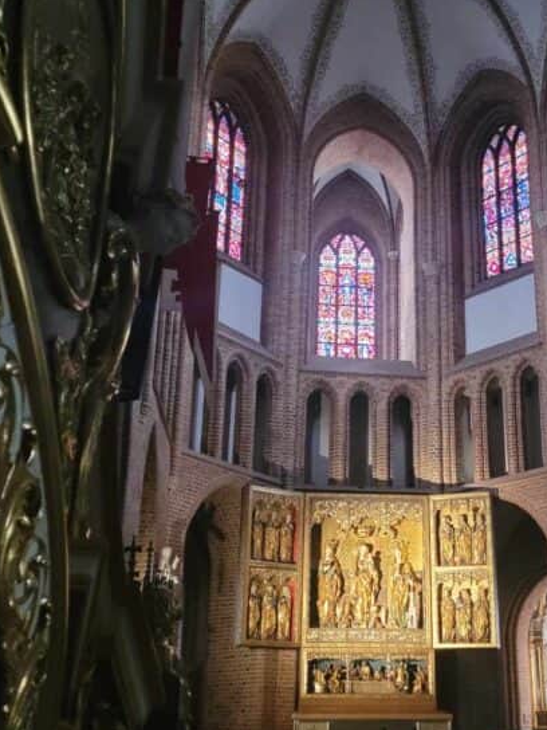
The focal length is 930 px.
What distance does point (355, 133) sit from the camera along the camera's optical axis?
23794 millimetres

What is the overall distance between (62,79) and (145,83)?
73cm

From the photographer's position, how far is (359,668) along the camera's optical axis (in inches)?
694

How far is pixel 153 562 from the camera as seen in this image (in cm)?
1395

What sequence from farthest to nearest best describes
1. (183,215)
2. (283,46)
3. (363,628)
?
(283,46), (363,628), (183,215)

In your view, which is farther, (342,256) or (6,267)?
(342,256)

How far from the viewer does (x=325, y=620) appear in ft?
59.2

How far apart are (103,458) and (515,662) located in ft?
68.2

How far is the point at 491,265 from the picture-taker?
21215 mm

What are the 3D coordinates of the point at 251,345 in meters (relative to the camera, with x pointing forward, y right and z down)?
(19.92, -0.45, -0.41)

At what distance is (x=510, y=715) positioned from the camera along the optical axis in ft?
64.1

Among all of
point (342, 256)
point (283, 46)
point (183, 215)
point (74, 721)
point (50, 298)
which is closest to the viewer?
point (50, 298)

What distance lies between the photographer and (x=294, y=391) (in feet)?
66.9

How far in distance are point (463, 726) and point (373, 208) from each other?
1422cm

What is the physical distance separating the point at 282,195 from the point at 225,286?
3.41 metres

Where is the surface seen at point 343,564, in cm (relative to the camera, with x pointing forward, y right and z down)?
(1844, 142, 400)

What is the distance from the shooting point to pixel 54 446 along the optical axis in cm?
134

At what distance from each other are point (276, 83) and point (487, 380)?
340 inches

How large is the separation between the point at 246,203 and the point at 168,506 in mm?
8432

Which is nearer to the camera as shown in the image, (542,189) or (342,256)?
(542,189)

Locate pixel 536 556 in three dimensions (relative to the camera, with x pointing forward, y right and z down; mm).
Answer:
(21121, 6158, 4474)

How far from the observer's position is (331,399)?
20.8m

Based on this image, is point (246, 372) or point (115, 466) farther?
point (246, 372)
